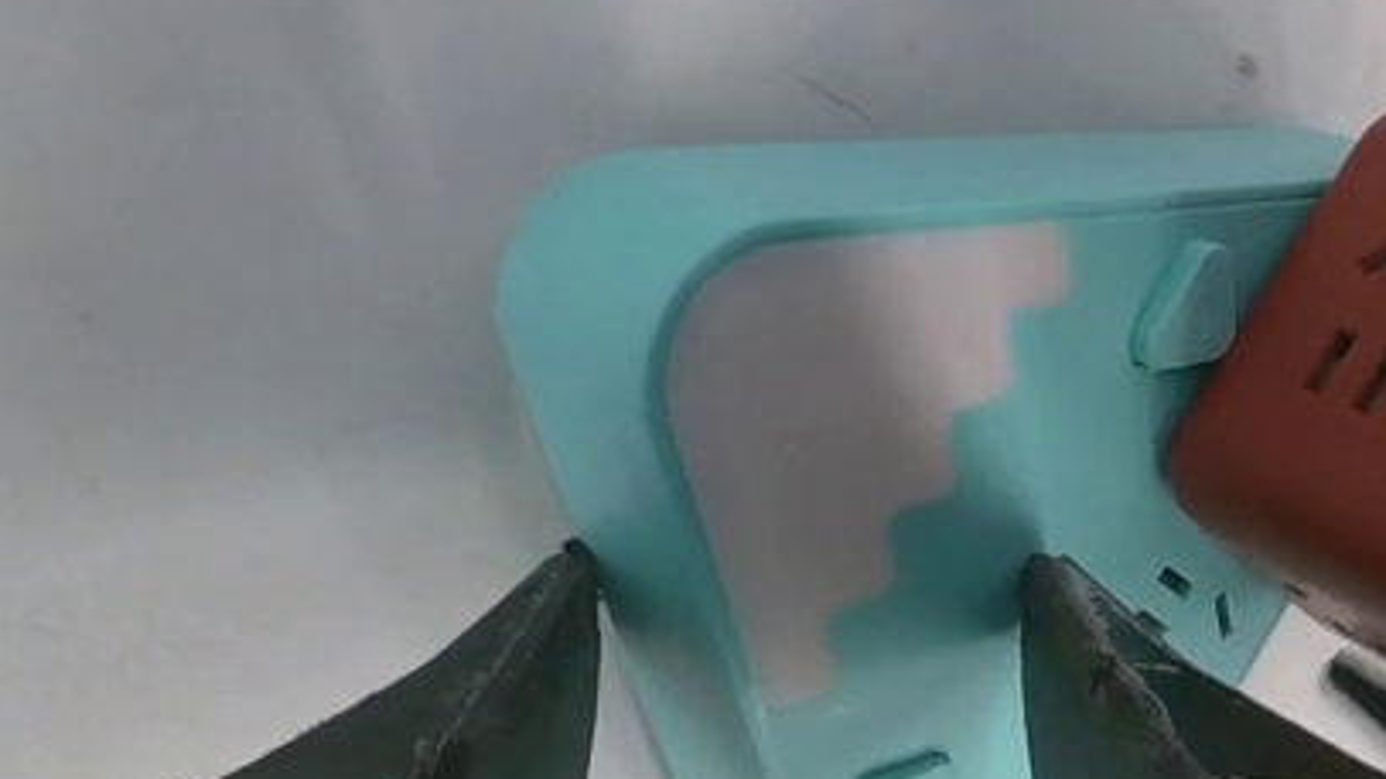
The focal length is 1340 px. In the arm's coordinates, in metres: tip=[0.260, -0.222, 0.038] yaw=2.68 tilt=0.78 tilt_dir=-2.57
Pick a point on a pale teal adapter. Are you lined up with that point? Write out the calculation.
Pale teal adapter: at (834, 380)
Spot straight below the gripper: (810, 585)
Gap right in the picture ≈ -0.007 m
Gap up in the picture ≈ 0.027 m
Picture right, in the arm's axes = (cos(yaw), sin(yaw)) = (cos(2.68), sin(2.68)) = (-0.895, 0.445)
Picture up, in the arm's axes = (-sin(yaw), cos(yaw)) = (-0.445, -0.895)
Move = gap right · picture right + gap up · picture up = -0.007 · (-0.895, 0.445) + 0.027 · (-0.445, -0.895) = (-0.006, -0.027) m
Target = tip + move = (0.260, -0.222) + (-0.006, -0.027) = (0.254, -0.249) m
Length of the move = √((-0.006)² + (-0.027)²) = 0.028 m
Lined up (within 0.02 m)? 0.028 ≥ 0.02, so no
